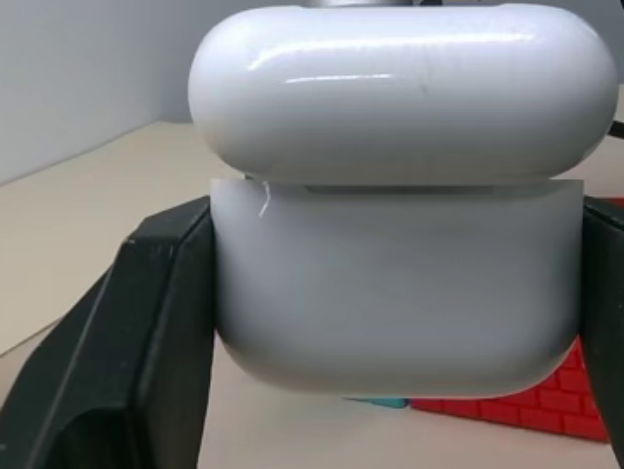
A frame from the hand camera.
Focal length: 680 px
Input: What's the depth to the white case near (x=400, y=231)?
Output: 0.086m
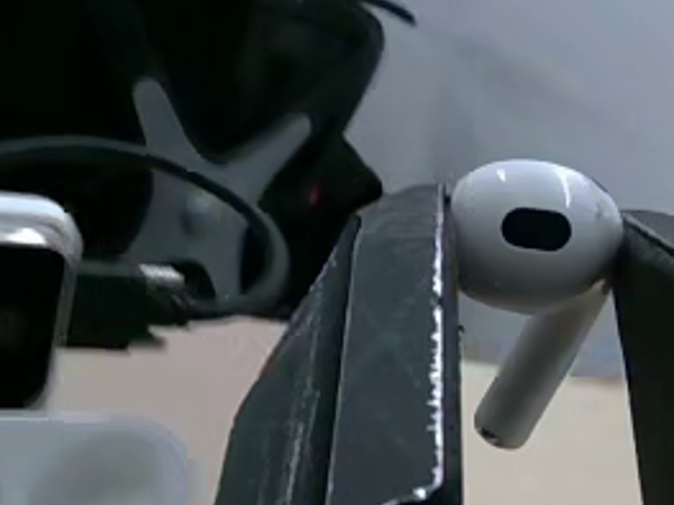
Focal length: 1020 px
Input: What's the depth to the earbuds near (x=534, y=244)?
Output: 0.094m
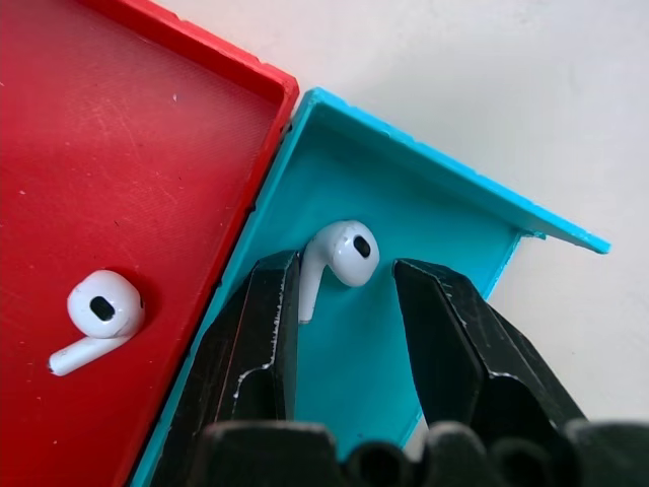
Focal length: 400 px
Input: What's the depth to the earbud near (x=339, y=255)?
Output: 0.090m
